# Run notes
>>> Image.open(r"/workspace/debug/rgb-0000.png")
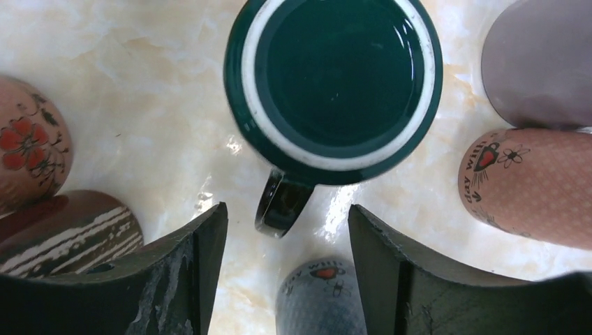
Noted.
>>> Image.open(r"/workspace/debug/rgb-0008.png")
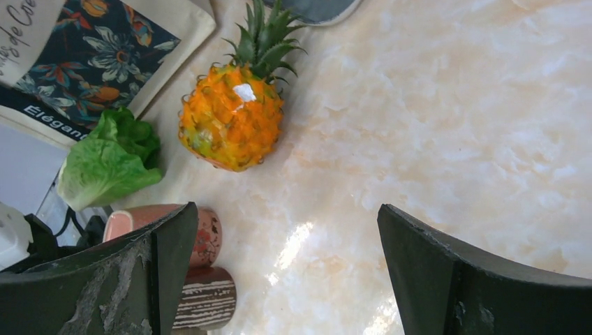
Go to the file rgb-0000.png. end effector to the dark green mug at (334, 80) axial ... 0.9 cm
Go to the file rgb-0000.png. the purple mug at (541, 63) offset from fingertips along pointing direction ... 6.4 cm
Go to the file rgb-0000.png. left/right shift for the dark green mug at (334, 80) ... right 1.7 cm
